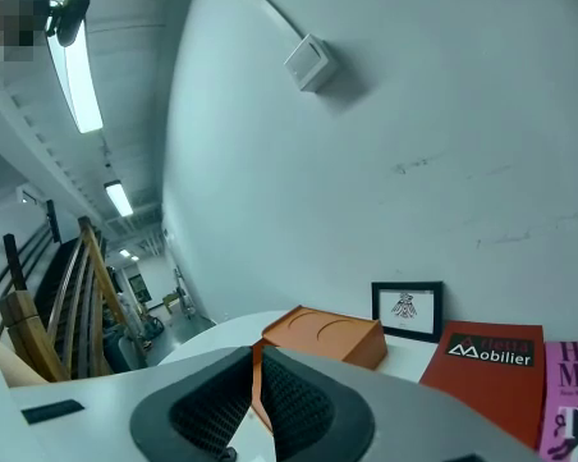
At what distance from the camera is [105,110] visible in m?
1.104

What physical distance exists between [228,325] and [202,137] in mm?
906

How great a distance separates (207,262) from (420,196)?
163.0 cm

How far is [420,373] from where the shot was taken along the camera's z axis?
248 millimetres

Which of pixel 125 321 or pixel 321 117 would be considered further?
pixel 125 321

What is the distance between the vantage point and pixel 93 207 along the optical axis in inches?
85.54

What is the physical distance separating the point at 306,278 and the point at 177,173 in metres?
1.477

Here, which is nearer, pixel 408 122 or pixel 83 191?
pixel 408 122

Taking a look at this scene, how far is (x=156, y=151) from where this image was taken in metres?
1.885

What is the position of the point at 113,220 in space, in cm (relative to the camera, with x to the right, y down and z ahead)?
(-316.2, -27.6, 268.3)

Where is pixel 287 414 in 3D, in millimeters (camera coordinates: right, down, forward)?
(2, 85, 69)

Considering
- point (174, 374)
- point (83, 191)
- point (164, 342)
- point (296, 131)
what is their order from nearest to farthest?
point (174, 374) < point (296, 131) < point (83, 191) < point (164, 342)

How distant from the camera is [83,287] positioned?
4.576 ft

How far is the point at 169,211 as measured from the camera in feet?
7.845

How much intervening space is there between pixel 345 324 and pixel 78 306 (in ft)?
7.733

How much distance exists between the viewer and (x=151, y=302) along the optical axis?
3.197m

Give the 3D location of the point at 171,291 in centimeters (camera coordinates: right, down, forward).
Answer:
(-244.5, 124.3, 347.6)

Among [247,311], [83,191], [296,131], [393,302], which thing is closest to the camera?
[393,302]

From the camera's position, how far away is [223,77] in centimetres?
59.1

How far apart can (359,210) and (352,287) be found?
0.202m

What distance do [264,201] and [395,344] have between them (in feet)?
1.833

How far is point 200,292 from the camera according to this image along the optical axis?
250.9cm

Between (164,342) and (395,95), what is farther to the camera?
(164,342)
